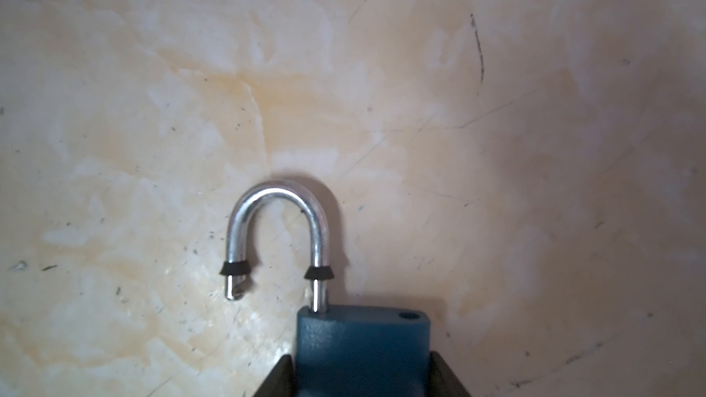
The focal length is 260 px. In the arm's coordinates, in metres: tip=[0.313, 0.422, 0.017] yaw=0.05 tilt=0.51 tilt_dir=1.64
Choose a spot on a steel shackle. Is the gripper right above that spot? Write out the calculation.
Steel shackle: pixel (276, 189)
Spot straight below the gripper: (353, 372)
Error right in the picture ≈ -0.026 m
Error up in the picture ≈ 0.061 m
Picture right, in the arm's axes = (cos(yaw), sin(yaw)) = (cos(0.05), sin(0.05)) = (0.999, 0.050)
Picture up, in the arm's axes = (-sin(yaw), cos(yaw)) = (-0.050, 0.999)
Move = error right * picture right + error up * picture up = -0.026 * (0.999, 0.050) + 0.061 * (-0.050, 0.999) = (-0.029, 0.060) m
New position = tip + move = (0.313, 0.422) + (-0.029, 0.060) = (0.284, 0.482) m
Length of the move = sqrt((-0.029)^2 + 0.060^2) = 0.067 m
Lined up (within 0.02 m)? 0.067 >= 0.02, so no
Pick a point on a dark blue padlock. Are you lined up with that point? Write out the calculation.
Dark blue padlock: pixel (363, 348)
Spot straight below the gripper: (353, 372)
Error right in the picture ≈ 0.004 m
Error up in the picture ≈ 0.013 m
Picture right, in the arm's axes = (cos(yaw), sin(yaw)) = (cos(0.05), sin(0.05)) = (0.999, 0.050)
Picture up, in the arm's axes = (-sin(yaw), cos(yaw)) = (-0.050, 0.999)
Move = error right * picture right + error up * picture up = 0.004 * (0.999, 0.050) + 0.013 * (-0.050, 0.999) = (0.003, 0.013) m
New position = tip + move = (0.313, 0.422) + (0.003, 0.013) = (0.316, 0.435) m
Length of the move = sqrt(0.003^2 + 0.013^2) = 0.013 m
Lined up (within 0.02 m)? 0.013 < 0.02, so yes
